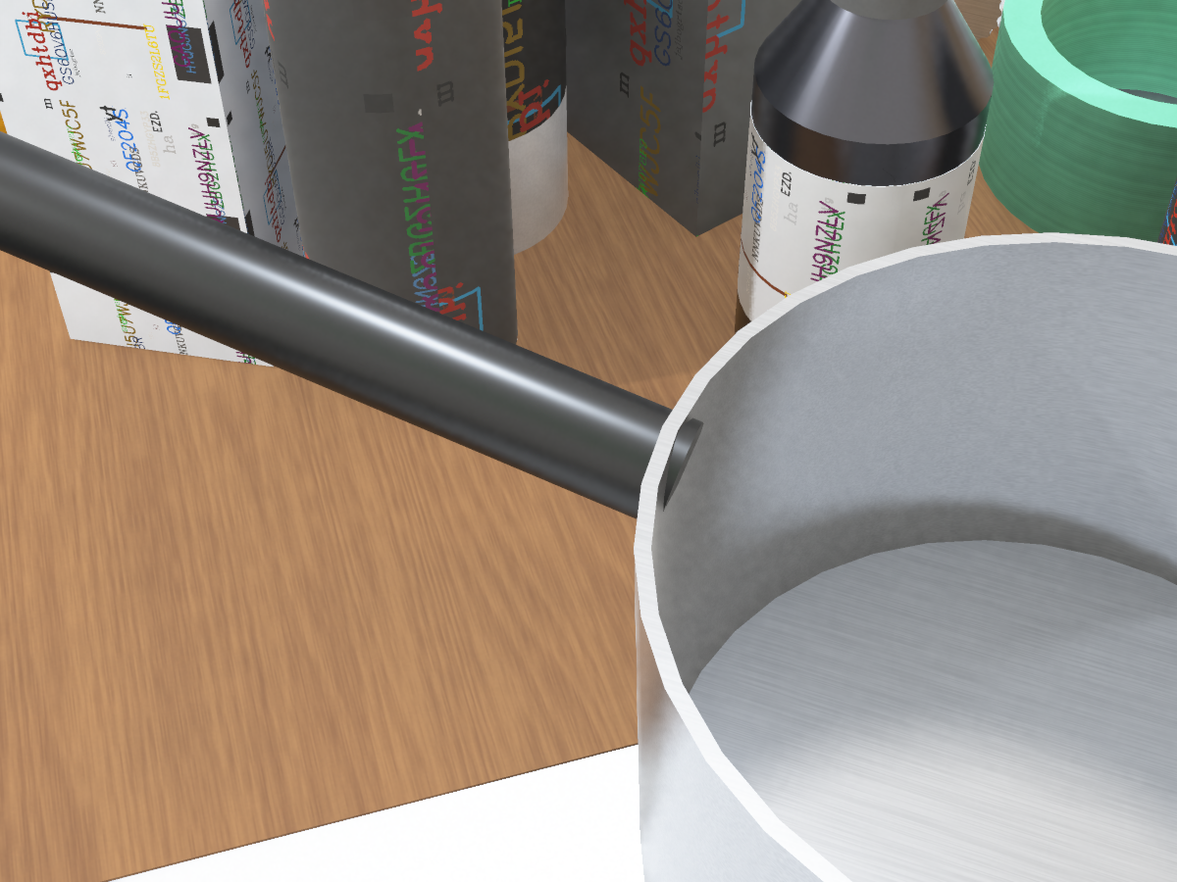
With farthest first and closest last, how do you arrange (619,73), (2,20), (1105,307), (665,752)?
(619,73), (2,20), (1105,307), (665,752)

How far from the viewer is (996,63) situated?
1.642 feet

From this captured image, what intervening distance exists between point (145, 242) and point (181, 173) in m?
0.098

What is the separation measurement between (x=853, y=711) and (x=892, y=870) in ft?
0.129

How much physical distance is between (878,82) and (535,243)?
0.451 ft

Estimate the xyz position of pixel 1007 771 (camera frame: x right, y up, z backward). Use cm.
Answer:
(9.0, -7.1, -37.3)

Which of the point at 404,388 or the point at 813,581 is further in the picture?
the point at 813,581

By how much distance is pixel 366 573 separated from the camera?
0.416m

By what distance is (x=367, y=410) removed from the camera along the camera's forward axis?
454mm

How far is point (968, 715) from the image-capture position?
383 mm

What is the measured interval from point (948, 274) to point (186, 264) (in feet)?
0.498

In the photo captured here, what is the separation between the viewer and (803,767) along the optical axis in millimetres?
374

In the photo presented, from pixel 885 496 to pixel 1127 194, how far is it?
13.5cm

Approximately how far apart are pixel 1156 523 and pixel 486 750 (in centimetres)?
16.1

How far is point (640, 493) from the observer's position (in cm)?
30.7

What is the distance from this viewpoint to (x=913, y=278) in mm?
354

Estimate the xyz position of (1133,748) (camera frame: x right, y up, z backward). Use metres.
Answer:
(0.118, -0.067, -0.377)

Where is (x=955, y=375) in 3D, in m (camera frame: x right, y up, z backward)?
(0.080, 0.014, -0.377)

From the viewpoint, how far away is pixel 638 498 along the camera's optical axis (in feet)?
1.044

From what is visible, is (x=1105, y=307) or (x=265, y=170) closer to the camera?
(x=1105, y=307)

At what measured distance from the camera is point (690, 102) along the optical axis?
47.0 centimetres

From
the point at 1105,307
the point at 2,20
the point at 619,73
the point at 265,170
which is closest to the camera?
the point at 1105,307
